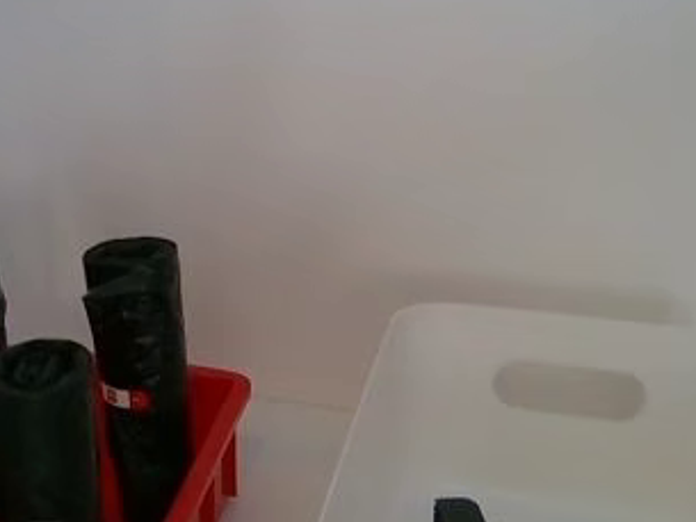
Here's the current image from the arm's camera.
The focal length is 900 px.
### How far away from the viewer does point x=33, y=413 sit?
31.2 centimeters

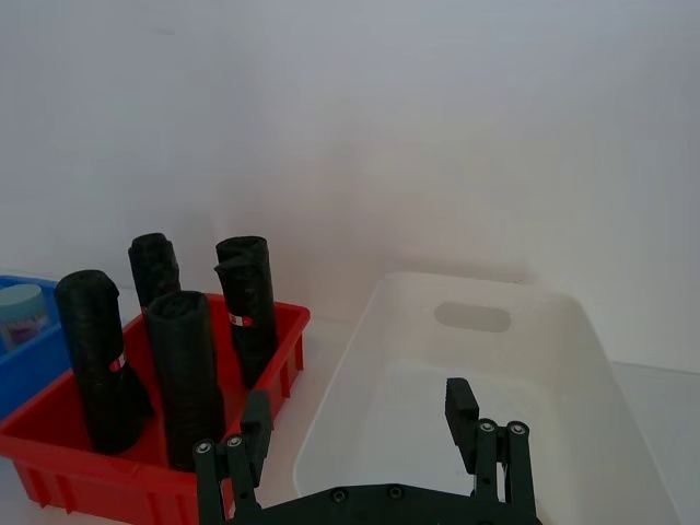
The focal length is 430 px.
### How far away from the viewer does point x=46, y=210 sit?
63.5 centimeters

